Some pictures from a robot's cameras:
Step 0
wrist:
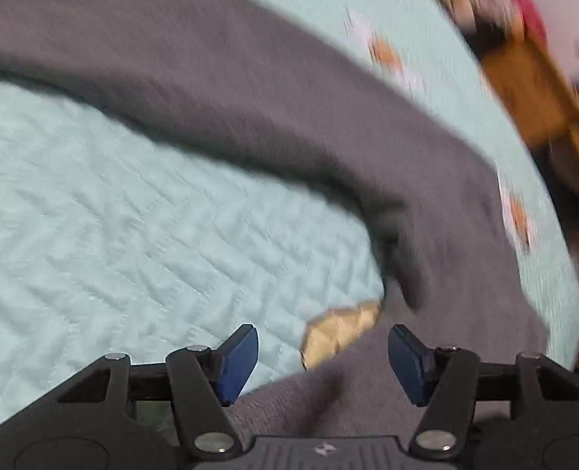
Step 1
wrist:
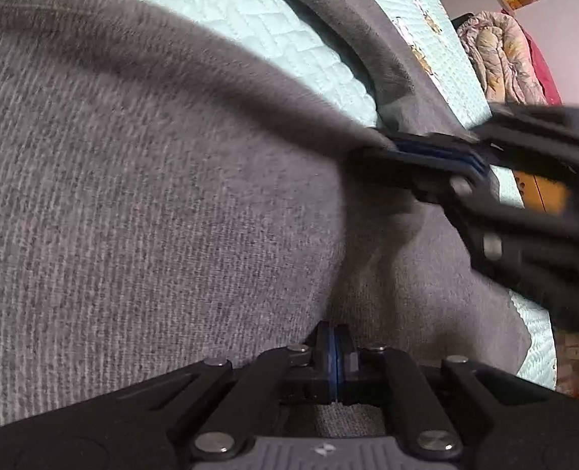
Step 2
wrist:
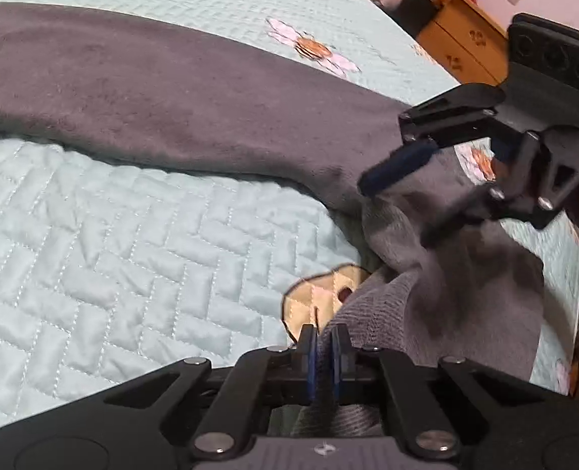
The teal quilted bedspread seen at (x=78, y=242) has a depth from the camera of sixteen centimetres.
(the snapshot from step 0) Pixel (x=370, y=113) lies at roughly thirty-one centimetres from the camera.
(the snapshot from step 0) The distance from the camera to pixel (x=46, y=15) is fifteen centimetres.
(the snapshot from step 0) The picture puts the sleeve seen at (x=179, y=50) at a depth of twenty centimetres.
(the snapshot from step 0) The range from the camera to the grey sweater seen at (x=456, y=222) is thirty-two centimetres.
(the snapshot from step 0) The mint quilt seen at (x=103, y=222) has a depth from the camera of fifteen centimetres.
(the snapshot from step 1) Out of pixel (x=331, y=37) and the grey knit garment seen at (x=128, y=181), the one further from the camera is pixel (x=331, y=37).
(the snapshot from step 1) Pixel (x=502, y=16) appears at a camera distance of one hundred thirty-seven centimetres.
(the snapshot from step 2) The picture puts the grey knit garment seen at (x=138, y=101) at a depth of twenty-three centimetres.
